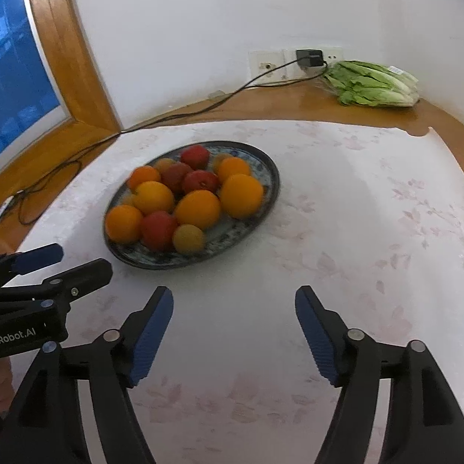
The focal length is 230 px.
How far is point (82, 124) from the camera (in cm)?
40.4
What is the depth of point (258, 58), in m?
0.422
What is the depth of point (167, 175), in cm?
21.4
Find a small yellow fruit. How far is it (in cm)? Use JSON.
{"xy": [188, 237], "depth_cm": 15.8}
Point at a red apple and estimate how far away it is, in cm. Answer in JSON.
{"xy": [196, 155], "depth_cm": 22.5}
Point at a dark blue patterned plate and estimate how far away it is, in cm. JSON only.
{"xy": [229, 231], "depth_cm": 18.0}
